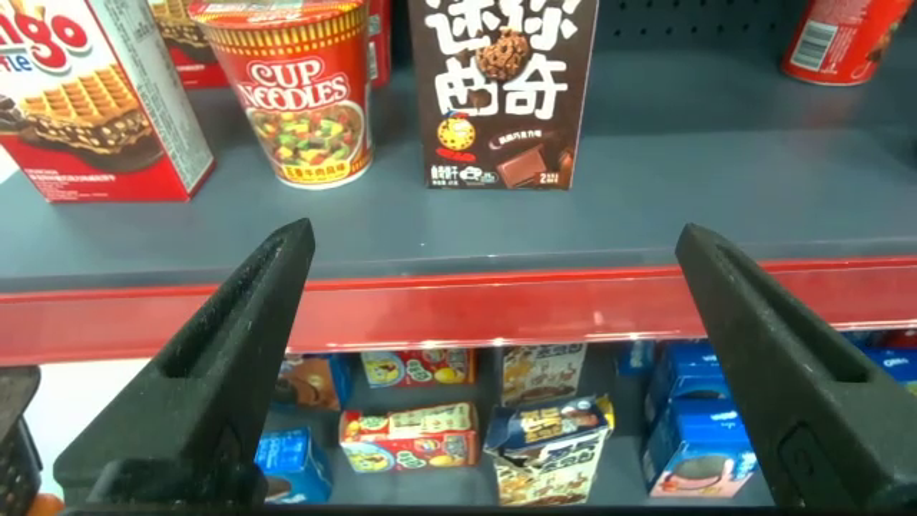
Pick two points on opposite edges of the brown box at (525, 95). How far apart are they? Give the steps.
Physical span ~ 8.6 cm
Endpoints: (419, 95), (585, 95)
Span in the image = 585 - 419 = 166 px
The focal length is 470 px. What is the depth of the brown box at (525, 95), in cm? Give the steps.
Distance = focal length * physical span / span in the image = 470 * 8.6 / 166 = 24.3 cm
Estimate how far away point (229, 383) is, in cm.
7.8
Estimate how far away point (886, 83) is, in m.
0.38
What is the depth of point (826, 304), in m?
0.24
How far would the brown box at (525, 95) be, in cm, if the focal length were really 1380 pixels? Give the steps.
Distance = focal length * physical span / span in the image = 1380 * 8.6 / 166 = 71.5 cm
